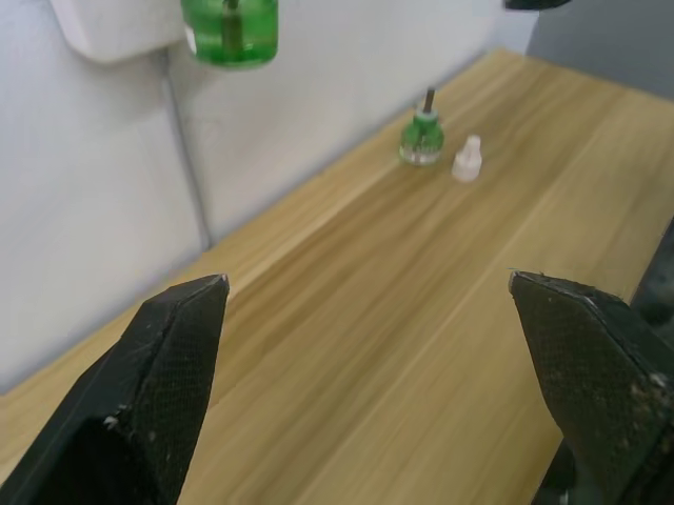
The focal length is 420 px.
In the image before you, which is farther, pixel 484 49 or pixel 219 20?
pixel 484 49

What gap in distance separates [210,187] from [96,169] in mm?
92

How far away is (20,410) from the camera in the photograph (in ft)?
0.89

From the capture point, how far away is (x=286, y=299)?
1.071 ft

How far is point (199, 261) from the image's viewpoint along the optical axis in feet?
1.16

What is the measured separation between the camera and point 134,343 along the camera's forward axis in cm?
6.8

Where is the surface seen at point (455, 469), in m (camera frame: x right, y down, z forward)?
(0.071, 0.130, 0.243)

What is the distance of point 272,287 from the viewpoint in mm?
334

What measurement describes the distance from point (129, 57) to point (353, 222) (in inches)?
8.86

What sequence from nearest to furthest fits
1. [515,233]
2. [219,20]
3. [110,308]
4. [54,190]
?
[219,20] → [54,190] → [110,308] → [515,233]

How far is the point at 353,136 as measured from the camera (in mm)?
458

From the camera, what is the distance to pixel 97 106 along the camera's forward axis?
22.9 cm

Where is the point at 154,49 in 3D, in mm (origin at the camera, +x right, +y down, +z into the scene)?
(-94, -104, 212)

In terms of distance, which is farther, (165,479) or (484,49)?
(484,49)

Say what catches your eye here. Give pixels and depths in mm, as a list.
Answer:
- small white cap [467, 158]: 406 mm

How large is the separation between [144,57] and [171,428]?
9.07 inches

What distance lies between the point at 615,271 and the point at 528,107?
253mm

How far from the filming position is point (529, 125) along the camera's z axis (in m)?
0.48
